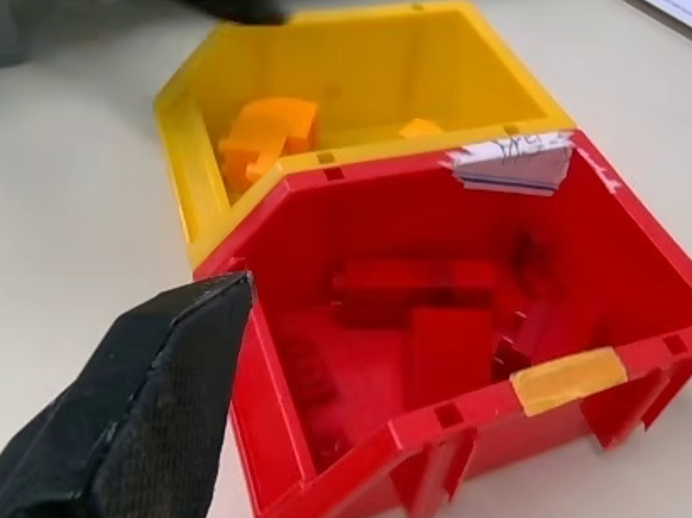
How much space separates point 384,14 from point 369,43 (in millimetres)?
17

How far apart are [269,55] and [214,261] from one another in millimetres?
130

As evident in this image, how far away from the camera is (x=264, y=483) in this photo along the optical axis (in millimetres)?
221

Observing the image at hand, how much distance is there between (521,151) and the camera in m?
0.282

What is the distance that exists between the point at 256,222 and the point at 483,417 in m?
0.116

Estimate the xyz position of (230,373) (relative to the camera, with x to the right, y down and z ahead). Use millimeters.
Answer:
(-16, 16, 95)

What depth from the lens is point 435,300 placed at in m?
0.287

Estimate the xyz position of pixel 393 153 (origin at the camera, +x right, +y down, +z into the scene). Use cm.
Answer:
(2.0, -4.3, 27.1)

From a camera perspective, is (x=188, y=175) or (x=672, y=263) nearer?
(x=672, y=263)

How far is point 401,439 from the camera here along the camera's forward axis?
0.602ft

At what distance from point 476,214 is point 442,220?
0.68 inches

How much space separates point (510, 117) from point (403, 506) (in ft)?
0.629

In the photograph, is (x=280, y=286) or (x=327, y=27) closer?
(x=280, y=286)

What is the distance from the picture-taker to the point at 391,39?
36.3 cm

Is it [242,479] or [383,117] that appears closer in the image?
[242,479]

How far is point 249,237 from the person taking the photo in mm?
259

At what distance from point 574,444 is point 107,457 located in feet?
0.840

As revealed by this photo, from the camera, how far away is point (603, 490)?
268 millimetres

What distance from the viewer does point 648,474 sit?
0.274 metres

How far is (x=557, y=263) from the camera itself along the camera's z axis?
1.017 ft

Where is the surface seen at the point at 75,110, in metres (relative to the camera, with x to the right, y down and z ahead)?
(-0.156, -0.086, 0.399)

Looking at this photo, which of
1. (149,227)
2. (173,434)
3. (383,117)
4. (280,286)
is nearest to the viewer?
(173,434)

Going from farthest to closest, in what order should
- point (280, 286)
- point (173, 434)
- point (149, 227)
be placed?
point (149, 227) > point (280, 286) > point (173, 434)
